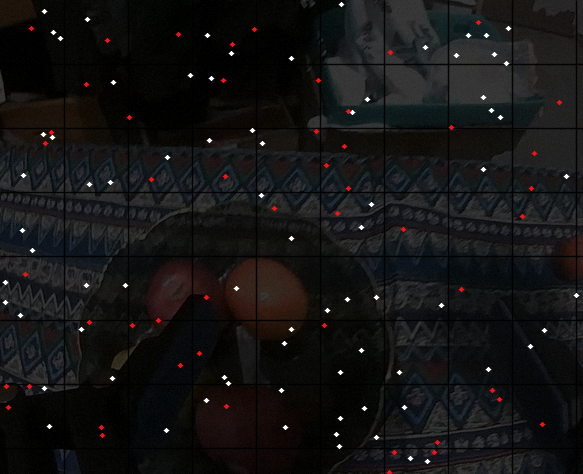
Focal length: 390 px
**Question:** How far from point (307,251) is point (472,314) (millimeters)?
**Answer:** 154 mm.

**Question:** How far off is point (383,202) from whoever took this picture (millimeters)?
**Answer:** 355 mm.

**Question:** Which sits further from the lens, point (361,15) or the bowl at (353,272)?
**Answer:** Point (361,15).

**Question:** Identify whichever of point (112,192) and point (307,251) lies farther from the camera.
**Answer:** Point (112,192).

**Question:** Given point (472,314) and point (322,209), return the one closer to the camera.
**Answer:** Point (472,314).

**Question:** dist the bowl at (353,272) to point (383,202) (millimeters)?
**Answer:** 92 mm.

